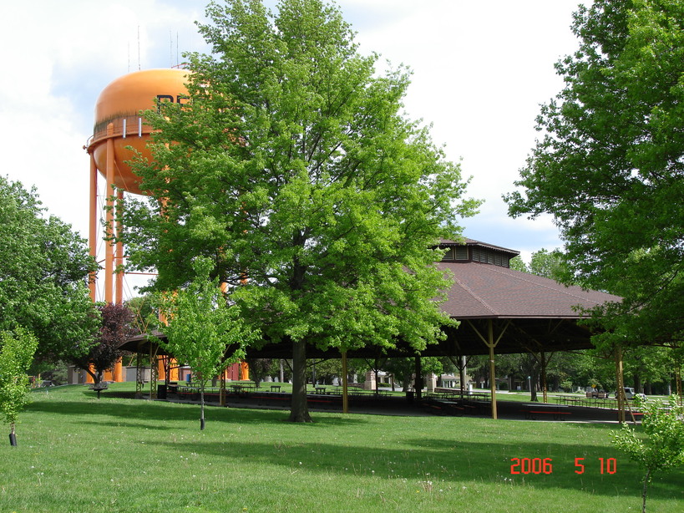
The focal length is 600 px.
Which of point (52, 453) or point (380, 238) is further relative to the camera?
point (380, 238)

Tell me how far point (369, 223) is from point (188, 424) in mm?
8515

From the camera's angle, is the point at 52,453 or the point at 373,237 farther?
the point at 373,237

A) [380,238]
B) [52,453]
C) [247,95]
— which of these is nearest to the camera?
[52,453]

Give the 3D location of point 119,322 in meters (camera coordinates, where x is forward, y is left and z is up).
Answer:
(50.97, 18.95, -5.57)

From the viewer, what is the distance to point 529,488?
9.45 meters

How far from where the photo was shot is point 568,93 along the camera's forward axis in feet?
49.2

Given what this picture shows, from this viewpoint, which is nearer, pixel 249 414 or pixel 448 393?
pixel 249 414

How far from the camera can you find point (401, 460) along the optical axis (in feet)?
39.8

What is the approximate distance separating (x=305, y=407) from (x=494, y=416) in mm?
8797

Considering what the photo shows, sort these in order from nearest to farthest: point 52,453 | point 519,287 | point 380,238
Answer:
1. point 52,453
2. point 380,238
3. point 519,287

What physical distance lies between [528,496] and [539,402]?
3760cm

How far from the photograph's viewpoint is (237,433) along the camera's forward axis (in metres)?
16.4

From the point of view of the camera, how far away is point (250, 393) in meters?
42.2

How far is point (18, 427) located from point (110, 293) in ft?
108

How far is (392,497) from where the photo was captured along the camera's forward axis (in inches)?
328

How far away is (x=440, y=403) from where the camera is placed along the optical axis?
31016 millimetres

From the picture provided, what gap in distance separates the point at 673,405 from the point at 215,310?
11731mm

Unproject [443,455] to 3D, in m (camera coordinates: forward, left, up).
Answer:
(13.13, -2.23, -4.36)

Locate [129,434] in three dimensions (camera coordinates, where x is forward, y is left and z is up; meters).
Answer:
(14.87, 5.26, -4.42)

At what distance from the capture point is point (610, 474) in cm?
1122

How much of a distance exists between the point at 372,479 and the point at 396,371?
45.0m

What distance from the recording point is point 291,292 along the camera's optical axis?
2014cm
